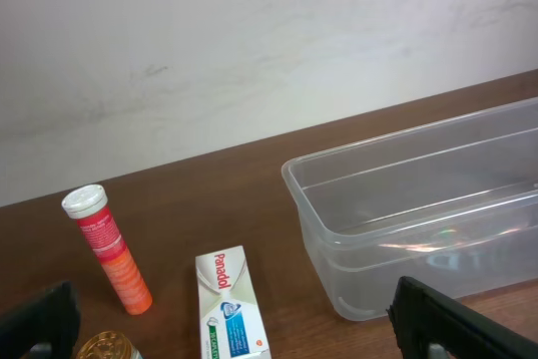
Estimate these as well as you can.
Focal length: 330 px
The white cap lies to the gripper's left.
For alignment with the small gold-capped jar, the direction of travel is left.
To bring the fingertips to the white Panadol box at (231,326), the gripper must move 0.4 cm left, 14.4 cm down and 10.9 cm forward.
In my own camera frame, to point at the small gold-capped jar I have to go down.
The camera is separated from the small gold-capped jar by 23.2 cm.
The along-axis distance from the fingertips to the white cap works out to 14.9 cm.
